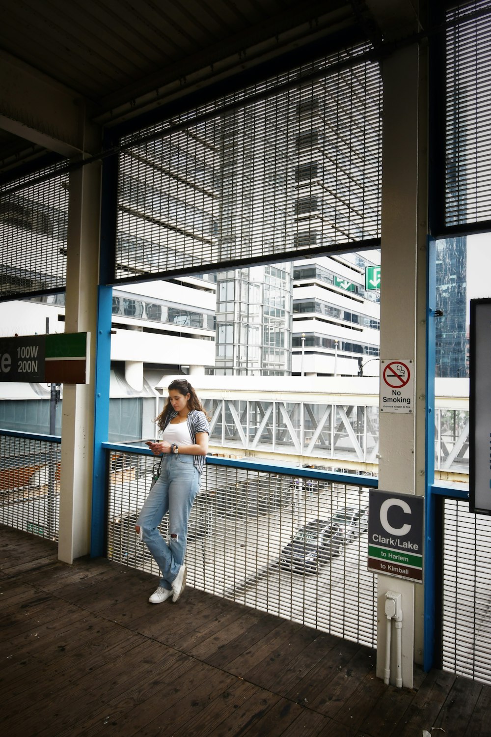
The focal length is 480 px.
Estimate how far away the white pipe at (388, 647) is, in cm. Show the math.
Endpoints: (389, 618), (386, 684)
Actual size ≈ 34.2 cm
Apparent size = √((389 − 386)² + (684 − 618)²) = 66 px
Distance = focal length × actual size ÷ apparent size = 480 × 34.2 ÷ 66 = 248.7 cm
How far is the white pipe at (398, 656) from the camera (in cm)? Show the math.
Endpoints: (398, 617), (398, 688)
Actual size ≈ 35.9 cm
Apparent size = 688 − 617 = 71 px
Distance = focal length × actual size ÷ apparent size = 480 × 35.9 ÷ 71 = 242.7 cm
